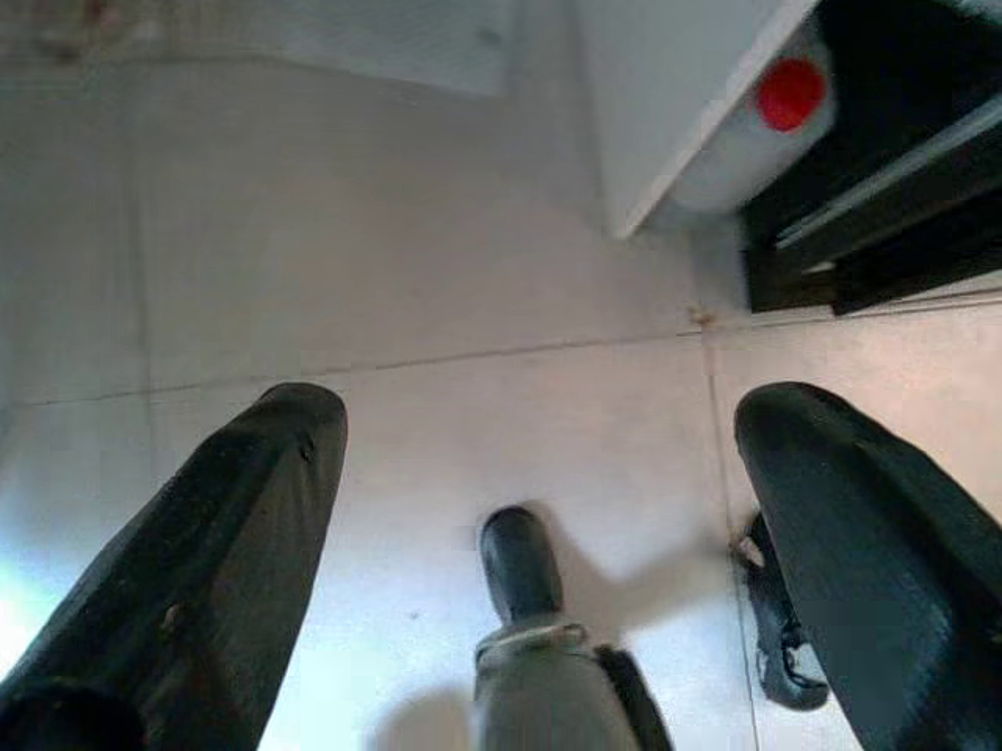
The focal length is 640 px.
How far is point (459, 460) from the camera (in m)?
0.627
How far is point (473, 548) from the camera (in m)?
0.626
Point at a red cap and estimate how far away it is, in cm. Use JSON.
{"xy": [791, 94], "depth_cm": 42.3}
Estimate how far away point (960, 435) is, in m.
0.653
